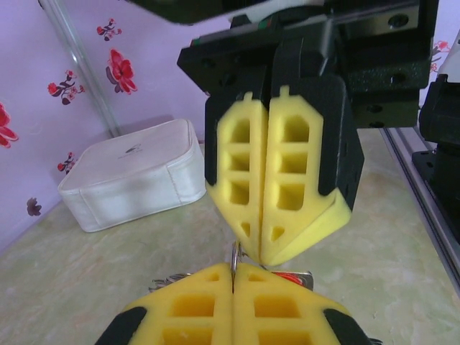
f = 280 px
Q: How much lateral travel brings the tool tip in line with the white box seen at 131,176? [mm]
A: left by 174
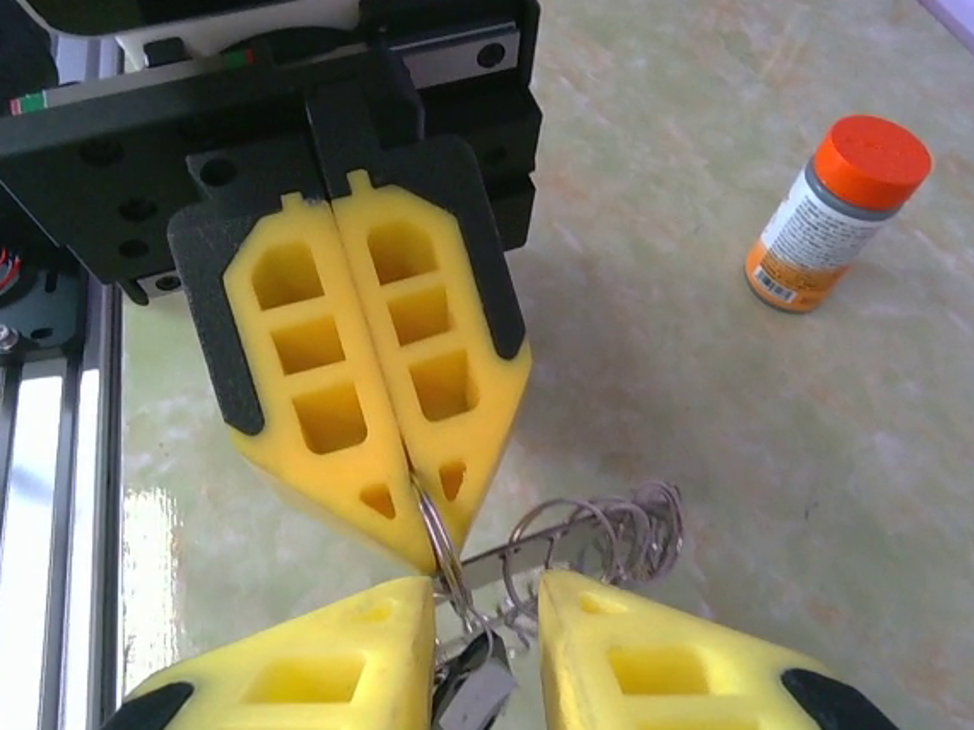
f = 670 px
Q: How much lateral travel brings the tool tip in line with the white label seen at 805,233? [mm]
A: right by 178
